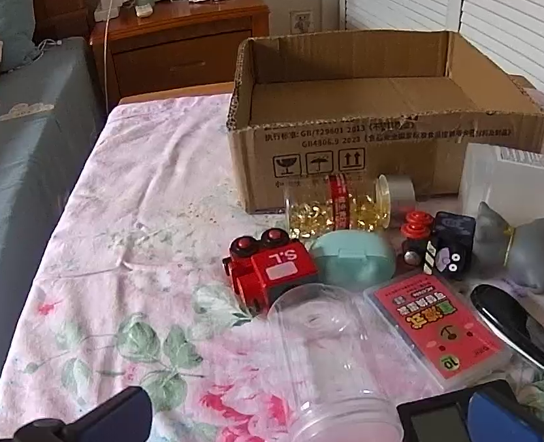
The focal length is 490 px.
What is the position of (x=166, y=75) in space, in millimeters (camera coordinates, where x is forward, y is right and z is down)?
(1248, -284, -392)

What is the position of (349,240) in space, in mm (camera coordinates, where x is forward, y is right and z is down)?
(321, 51, 13)

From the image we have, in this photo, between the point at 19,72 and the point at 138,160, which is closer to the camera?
the point at 138,160

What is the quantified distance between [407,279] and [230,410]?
0.14 metres

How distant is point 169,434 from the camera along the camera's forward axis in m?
0.24

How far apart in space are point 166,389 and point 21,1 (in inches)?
48.47

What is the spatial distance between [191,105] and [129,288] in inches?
11.56

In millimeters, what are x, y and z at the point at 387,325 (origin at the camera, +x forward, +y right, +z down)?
(282, 69, 62)

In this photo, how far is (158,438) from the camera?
9.45 inches

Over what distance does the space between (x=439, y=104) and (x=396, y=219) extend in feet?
0.70

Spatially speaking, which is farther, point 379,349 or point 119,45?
point 119,45

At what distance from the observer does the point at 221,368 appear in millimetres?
275

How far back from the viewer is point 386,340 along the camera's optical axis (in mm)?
279

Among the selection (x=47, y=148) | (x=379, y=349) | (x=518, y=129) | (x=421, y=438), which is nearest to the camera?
(x=421, y=438)

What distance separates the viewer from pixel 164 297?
32.5 centimetres

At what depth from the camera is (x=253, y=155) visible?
1.149 ft

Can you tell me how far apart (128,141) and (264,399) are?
0.35m

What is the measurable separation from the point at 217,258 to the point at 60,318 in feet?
0.40

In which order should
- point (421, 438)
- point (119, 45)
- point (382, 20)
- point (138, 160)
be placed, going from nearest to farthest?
point (421, 438) < point (138, 160) < point (119, 45) < point (382, 20)

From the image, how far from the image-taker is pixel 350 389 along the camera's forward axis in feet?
0.83

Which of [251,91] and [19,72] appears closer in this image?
[251,91]

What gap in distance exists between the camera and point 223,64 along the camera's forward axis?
1.27 meters

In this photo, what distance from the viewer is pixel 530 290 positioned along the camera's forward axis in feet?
0.97
